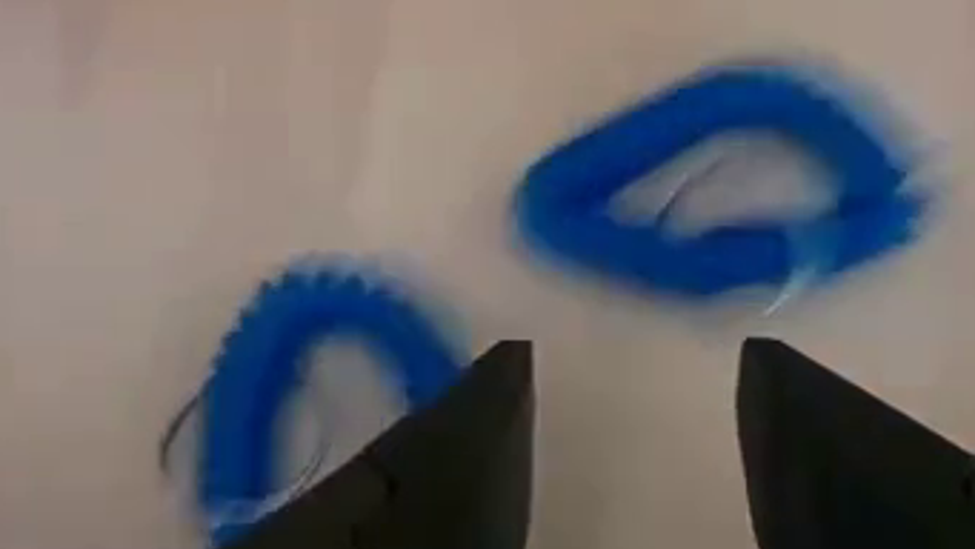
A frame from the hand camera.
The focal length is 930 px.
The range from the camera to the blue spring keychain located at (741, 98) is 14.9 cm.
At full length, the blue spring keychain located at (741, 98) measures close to 5.3 cm.
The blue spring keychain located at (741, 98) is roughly 3.4 cm across.
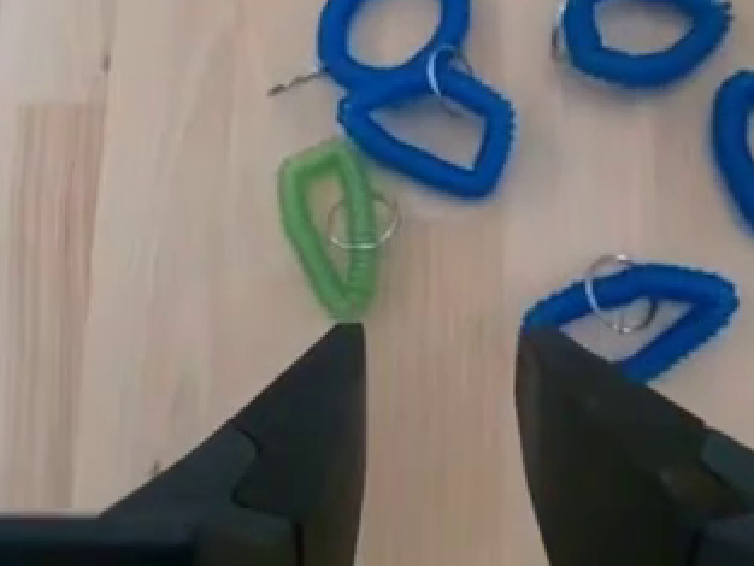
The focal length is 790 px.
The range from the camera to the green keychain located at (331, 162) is 26.3 cm.
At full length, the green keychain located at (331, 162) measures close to 5.5 cm.
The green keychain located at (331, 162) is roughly 2.8 cm across.
